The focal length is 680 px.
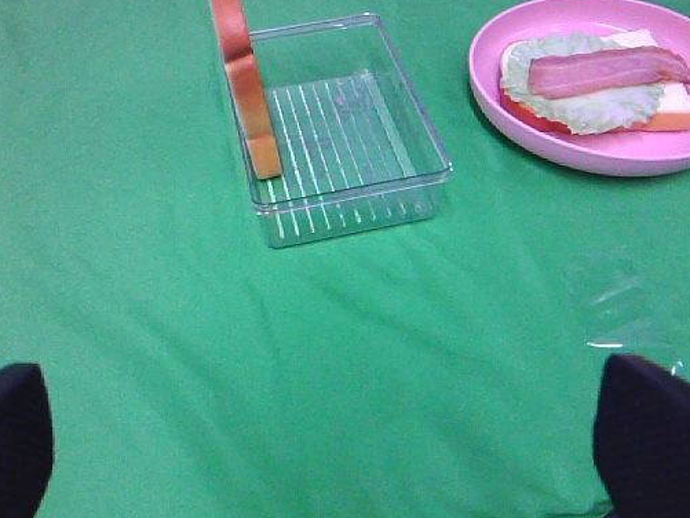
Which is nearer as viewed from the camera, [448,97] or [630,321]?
[630,321]

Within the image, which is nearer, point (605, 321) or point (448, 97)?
point (605, 321)

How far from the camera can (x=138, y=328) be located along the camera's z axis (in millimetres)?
422

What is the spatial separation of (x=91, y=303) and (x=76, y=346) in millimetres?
31

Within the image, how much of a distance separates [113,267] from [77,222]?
0.053 meters

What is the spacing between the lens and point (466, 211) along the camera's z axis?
0.480 metres

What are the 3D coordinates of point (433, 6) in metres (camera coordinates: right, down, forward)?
(0.084, -0.240, 0.640)

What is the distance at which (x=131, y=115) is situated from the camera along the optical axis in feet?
1.794

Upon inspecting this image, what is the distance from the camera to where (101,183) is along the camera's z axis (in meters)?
0.499

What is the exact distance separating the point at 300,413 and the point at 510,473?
11.6 centimetres

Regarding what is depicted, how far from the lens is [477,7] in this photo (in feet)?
2.091

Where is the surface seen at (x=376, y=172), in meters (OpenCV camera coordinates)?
(0.023, -0.064, 0.501)

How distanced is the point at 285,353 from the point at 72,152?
0.250m

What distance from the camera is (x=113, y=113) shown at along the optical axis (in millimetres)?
548

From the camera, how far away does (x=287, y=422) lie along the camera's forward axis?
384 millimetres

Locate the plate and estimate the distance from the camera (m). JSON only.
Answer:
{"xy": [613, 154], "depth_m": 0.470}

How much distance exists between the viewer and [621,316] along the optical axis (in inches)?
16.77

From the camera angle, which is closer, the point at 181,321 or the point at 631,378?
the point at 631,378
